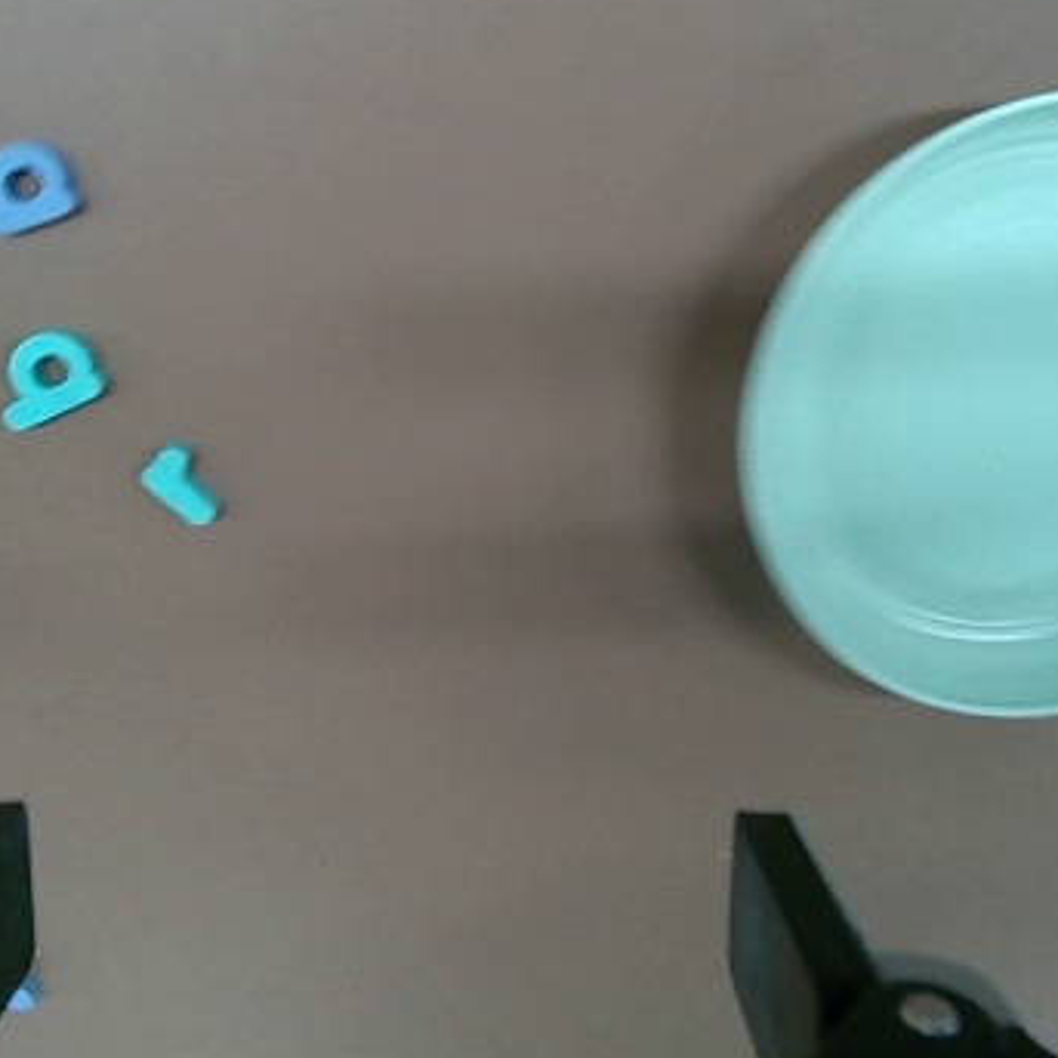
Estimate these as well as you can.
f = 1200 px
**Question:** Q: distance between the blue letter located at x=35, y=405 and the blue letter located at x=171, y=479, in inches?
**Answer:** About 1.8 inches.

